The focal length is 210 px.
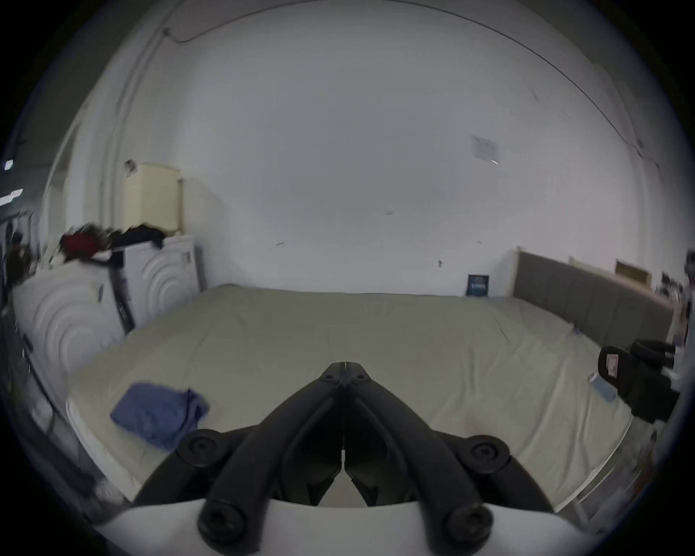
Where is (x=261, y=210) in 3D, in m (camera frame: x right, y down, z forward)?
(-0.523, -0.418, 1.133)

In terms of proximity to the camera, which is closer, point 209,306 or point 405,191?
point 209,306

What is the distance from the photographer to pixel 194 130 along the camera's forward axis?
967 mm

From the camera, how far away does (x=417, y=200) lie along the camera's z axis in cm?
109.5

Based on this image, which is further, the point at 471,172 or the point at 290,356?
the point at 471,172

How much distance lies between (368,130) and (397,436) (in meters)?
1.324

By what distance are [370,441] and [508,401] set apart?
21.41 inches

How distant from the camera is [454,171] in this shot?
1.037 meters

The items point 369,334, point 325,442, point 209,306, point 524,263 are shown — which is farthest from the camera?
point 524,263

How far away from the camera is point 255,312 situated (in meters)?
0.819

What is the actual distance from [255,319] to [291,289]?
19.77 inches

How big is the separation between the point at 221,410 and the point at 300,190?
3.641 ft

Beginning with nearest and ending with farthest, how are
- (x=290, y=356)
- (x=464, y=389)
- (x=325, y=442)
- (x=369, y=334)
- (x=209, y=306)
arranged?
(x=325, y=442) → (x=464, y=389) → (x=290, y=356) → (x=369, y=334) → (x=209, y=306)

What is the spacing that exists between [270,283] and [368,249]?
64.4 centimetres

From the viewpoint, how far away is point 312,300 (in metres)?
1.008

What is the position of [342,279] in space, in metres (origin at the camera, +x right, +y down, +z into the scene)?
(-0.033, 0.007, 1.222)

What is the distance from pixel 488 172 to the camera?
1.019m

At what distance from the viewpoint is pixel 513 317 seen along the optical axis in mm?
768

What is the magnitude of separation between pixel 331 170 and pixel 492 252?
1.149 meters

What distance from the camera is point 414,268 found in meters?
1.193

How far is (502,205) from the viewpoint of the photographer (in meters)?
1.065

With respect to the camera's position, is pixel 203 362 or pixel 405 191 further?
pixel 405 191

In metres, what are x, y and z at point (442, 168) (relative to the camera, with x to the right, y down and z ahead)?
(0.565, -0.667, 1.038)
